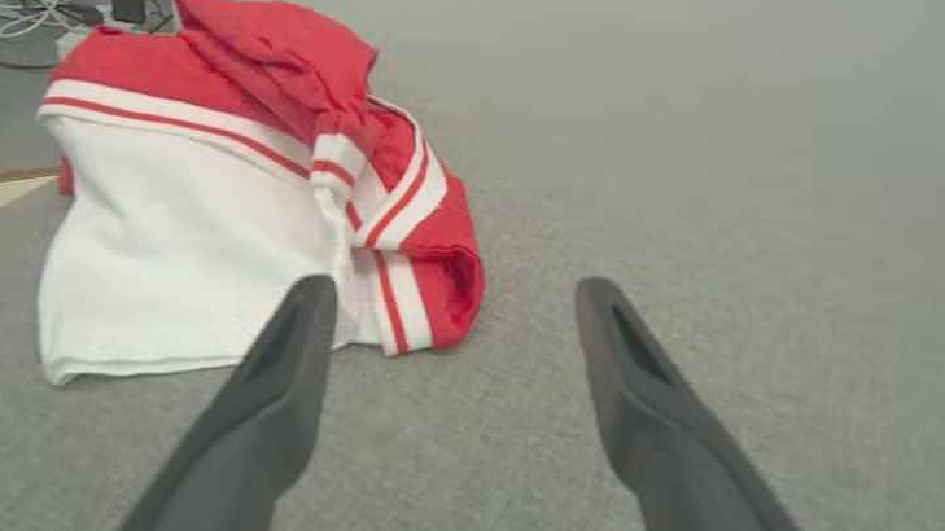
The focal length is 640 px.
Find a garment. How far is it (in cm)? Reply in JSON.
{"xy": [257, 178], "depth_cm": 23.4}
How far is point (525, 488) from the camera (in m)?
0.185
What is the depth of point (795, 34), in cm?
66.0
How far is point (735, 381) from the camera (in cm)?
22.6
